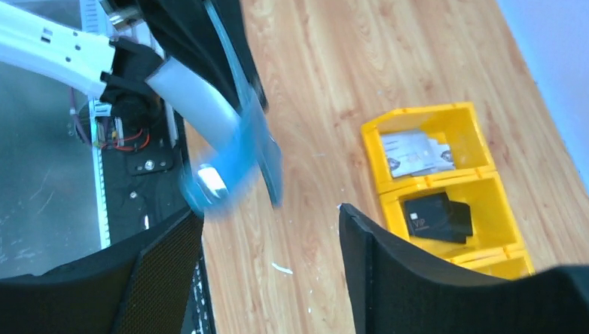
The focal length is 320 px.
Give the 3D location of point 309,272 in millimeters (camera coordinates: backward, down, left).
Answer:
(-495, 161, -22)

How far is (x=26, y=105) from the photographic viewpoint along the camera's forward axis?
49.4 centimetres

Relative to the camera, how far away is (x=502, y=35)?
70.4cm

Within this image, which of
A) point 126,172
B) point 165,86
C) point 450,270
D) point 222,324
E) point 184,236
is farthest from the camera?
point 126,172

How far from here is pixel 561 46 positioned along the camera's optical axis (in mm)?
640

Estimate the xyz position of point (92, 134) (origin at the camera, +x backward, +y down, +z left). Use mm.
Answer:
(-498, -51, 320)

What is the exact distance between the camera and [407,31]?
664 millimetres

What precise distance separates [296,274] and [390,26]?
1.690 ft

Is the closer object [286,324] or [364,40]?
[286,324]

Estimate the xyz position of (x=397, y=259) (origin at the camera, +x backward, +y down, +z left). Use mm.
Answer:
(-83, 24, -26)

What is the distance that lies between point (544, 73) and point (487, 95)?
0.142 meters

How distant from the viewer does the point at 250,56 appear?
17.2cm

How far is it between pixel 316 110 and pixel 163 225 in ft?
1.613

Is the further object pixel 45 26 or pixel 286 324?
pixel 286 324

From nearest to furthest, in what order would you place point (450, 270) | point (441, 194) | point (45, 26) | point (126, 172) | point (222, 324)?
point (450, 270)
point (45, 26)
point (222, 324)
point (126, 172)
point (441, 194)

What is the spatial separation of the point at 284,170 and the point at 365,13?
37.5 centimetres

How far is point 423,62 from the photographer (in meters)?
0.648

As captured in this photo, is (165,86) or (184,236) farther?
(165,86)

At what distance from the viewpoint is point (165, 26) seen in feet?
0.584

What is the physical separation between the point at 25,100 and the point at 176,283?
0.566 metres

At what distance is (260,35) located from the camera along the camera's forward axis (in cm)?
60.5

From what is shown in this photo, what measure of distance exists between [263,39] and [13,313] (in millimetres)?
614

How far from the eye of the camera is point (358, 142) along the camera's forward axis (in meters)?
0.573
